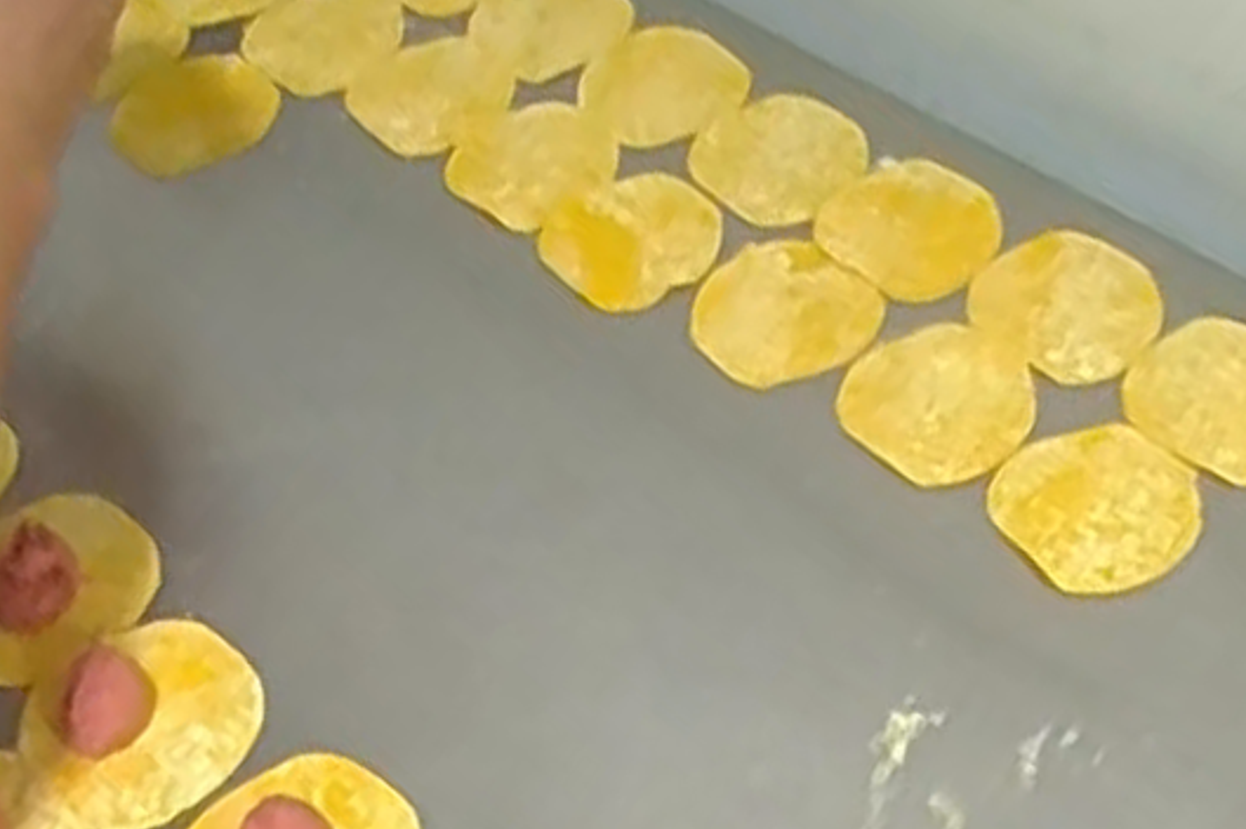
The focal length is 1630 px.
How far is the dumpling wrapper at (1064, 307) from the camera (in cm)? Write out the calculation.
Edge pixels: (998, 255), (1137, 357)
True size ≈ 7.7 cm
Size in the image = √((1137 - 998)² + (357 - 255)²) = 172 px
Depth = focal length · true size / size in the image = 1630 · 7.7 / 172 = 73.0 cm
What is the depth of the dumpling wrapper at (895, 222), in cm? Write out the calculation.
Edge pixels: (844, 186), (972, 278)
True size ≈ 7.3 cm
Size in the image = √((972 - 844)² + (278 - 186)²) = 158 px
Depth = focal length · true size / size in the image = 1630 · 7.3 / 158 = 75.3 cm
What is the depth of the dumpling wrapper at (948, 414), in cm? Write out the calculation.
Edge pixels: (834, 405), (1037, 405)
True size ≈ 8.6 cm
Size in the image = 1037 - 834 = 203 px
Depth = focal length · true size / size in the image = 1630 · 8.6 / 203 = 69.1 cm
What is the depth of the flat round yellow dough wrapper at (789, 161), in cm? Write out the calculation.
Edge pixels: (723, 206), (834, 107)
True size ≈ 7.2 cm
Size in the image = √((834 - 723)² + (206 - 107)²) = 149 px
Depth = focal length · true size / size in the image = 1630 · 7.2 / 149 = 78.8 cm
